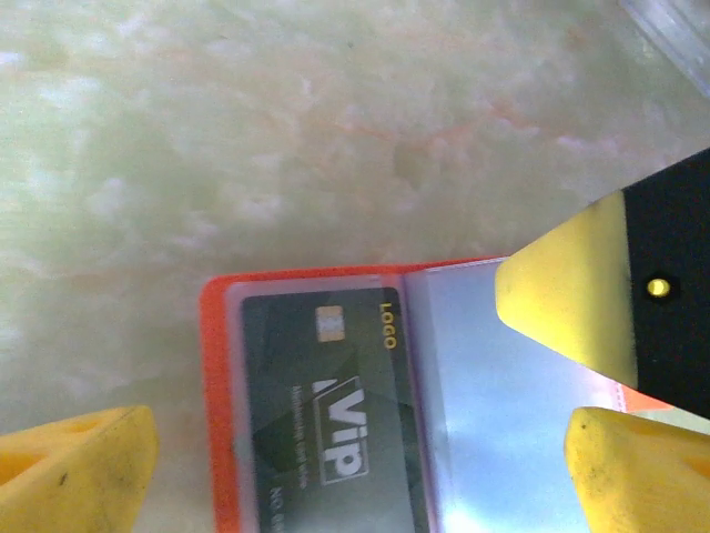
the point at (226, 104) observed depth ... 162 millimetres
camera-nearest of the point at (37, 506) and the point at (181, 410) ... the point at (37, 506)
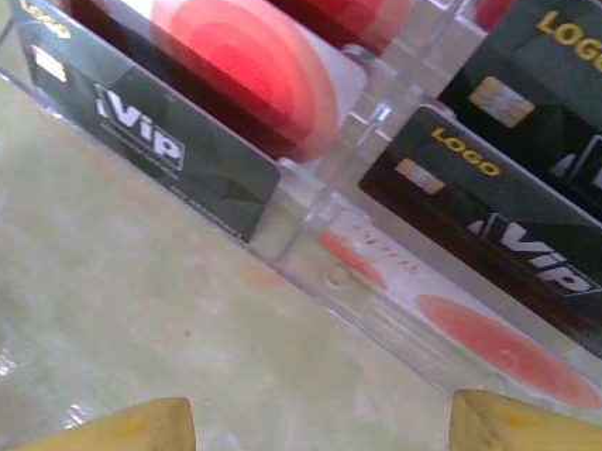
the point at (350, 269) observed depth ... 181 millimetres
camera-nearest of the point at (289, 316) and the point at (189, 128) ... the point at (189, 128)
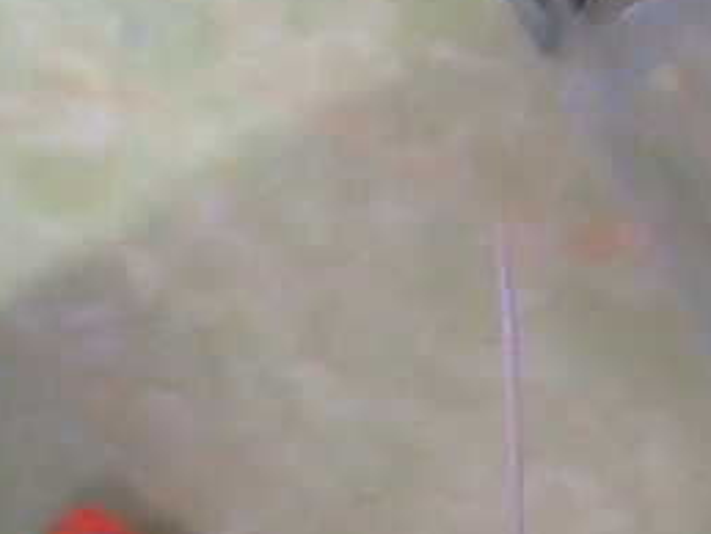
the point at (86, 436) observed depth ... 265 millimetres
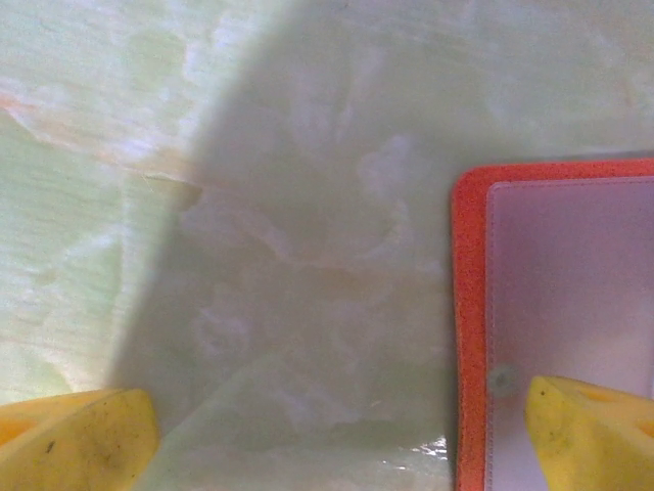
the point at (255, 56) observed depth ... 86 millimetres
